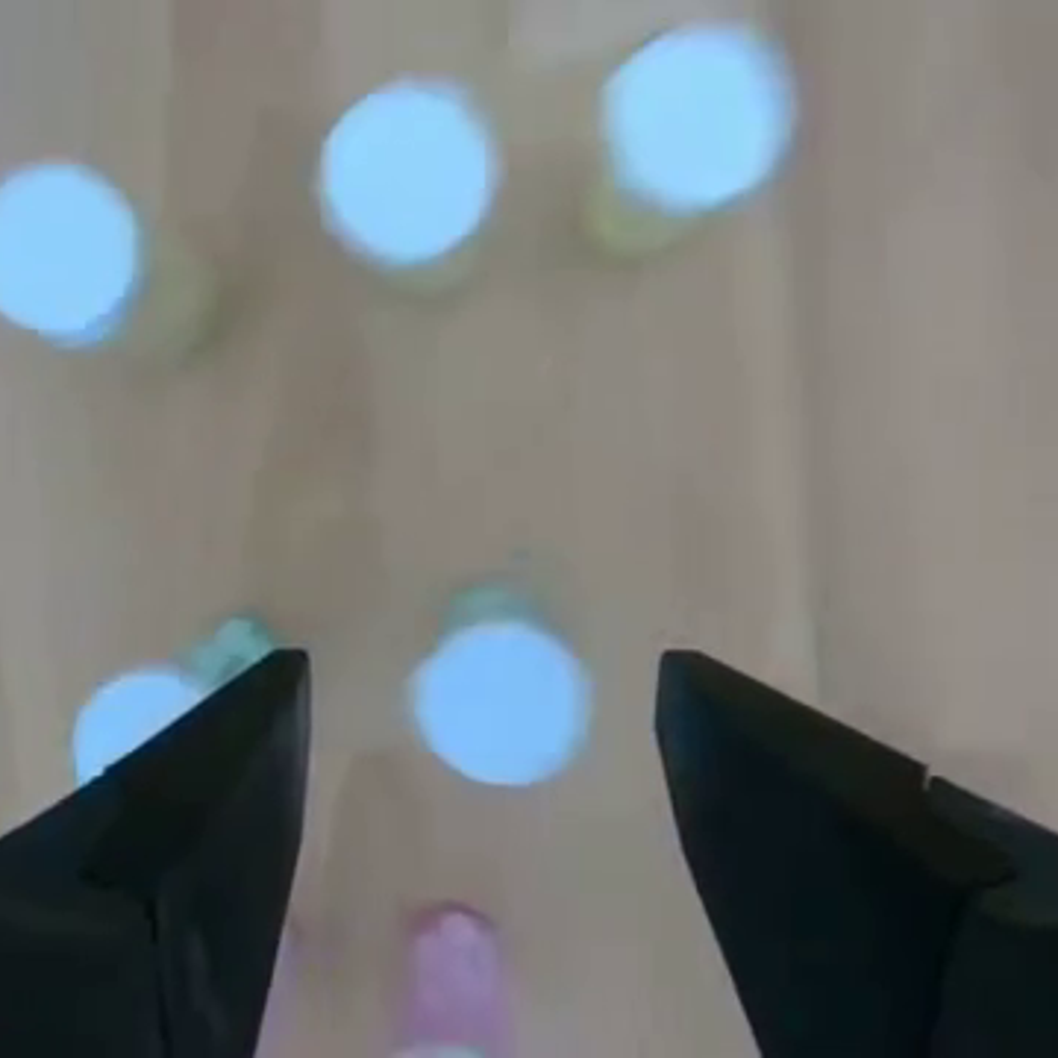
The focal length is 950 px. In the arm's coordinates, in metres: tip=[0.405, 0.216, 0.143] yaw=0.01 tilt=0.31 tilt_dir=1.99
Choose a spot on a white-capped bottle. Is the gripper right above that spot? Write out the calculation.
White-capped bottle: at (501, 706)
Going straight down, the gripper lands at: (509, 628)
Offset right in the image ≈ -0.001 m
Offset up in the image ≈ -0.012 m
Image right, in the arm's axes = (cos(yaw), sin(yaw)) = (cos(0.01), sin(0.01)) = (1.000, 0.010)
Image up, in the arm's axes = (-sin(yaw), cos(yaw)) = (-0.010, 1.000)
Move = offset right * image right + offset up * image up = -0.001 * (1.000, 0.010) + (-0.012) * (-0.010, 1.000) = (-0.001, -0.012) m
New position = tip + move = (0.405, 0.216) + (-0.001, -0.012) = (0.404, 0.204) m
Distance to move = sqrt((-0.001)^2 + (-0.012)^2) = 0.012 m
Lined up (within 0.02 m)? 0.012 < 0.02, so yes
